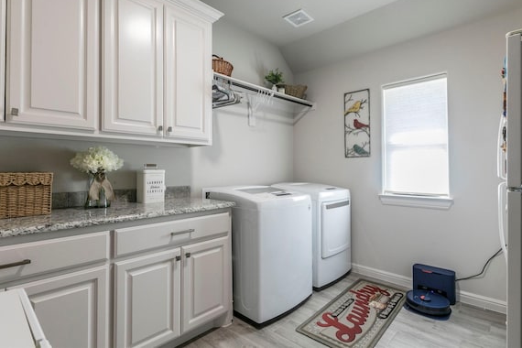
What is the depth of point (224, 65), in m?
2.34
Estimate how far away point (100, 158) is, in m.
1.69
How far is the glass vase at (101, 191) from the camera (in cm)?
174.2
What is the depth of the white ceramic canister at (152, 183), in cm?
199.8
